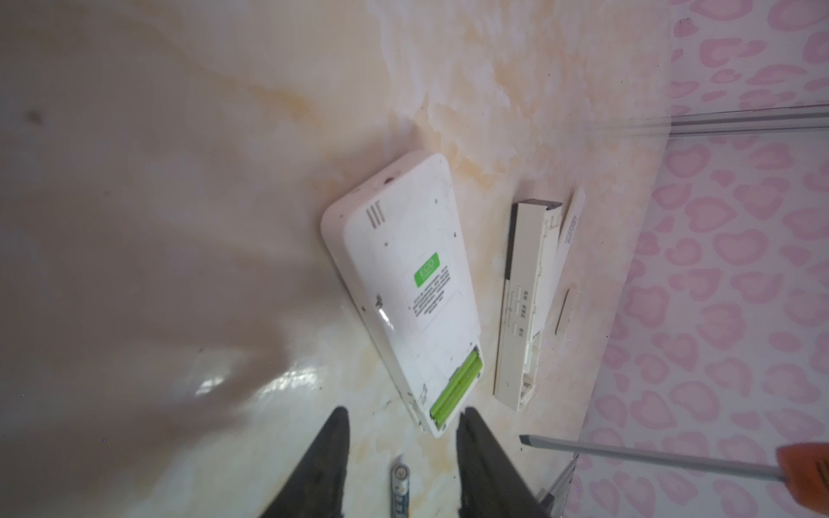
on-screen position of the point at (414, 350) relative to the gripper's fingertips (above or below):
Above.
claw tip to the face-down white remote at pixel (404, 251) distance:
2.2 inches.
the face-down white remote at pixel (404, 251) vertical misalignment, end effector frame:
1.6 inches up.
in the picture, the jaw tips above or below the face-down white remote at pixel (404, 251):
Below.
